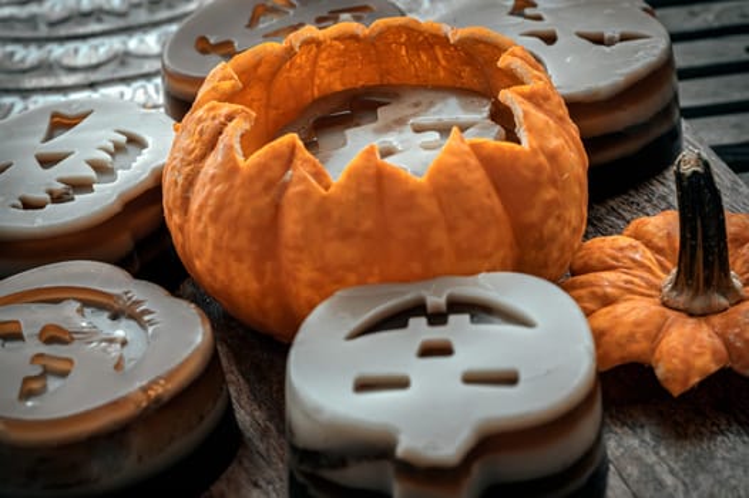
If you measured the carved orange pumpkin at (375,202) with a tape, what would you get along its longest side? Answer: around 11.4 centimetres
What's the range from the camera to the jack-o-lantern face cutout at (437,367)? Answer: around 42.4 centimetres
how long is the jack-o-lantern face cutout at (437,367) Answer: around 7.4 centimetres
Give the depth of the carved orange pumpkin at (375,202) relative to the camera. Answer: around 46.5 centimetres
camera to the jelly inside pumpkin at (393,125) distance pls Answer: around 52.8 centimetres
